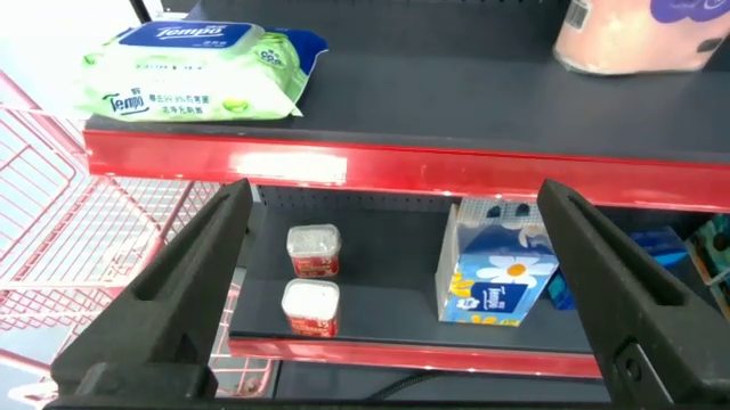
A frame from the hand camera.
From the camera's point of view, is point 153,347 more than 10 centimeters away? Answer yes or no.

no

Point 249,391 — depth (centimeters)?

Roughly 95.0 centimeters from the viewpoint.

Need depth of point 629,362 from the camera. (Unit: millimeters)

I'd say 82 millimeters.

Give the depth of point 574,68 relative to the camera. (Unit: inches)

15.0 inches.

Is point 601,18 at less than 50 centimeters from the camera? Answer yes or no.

yes

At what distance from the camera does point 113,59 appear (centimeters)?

It's roughly 29.1 centimeters from the lens.

